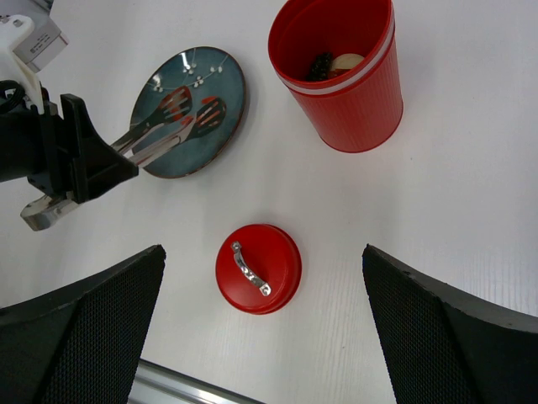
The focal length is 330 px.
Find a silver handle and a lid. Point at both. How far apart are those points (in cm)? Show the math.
Silver handle: at (256, 281), depth: about 37.3 cm
Lid: at (258, 260), depth: about 38.8 cm
Difference across the image: about 2.1 cm
Depth difference = 38.8 - 37.3 = 1.5 cm
Total distance = sqrt(difference across the image^2 + depth difference^2) = sqrt(2.1^2 + 1.5^2) = 2.6 cm
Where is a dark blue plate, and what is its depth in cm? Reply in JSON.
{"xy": [212, 75], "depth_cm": 49.7}
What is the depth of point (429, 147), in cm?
35.9
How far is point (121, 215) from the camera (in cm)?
52.7
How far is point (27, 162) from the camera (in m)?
0.276
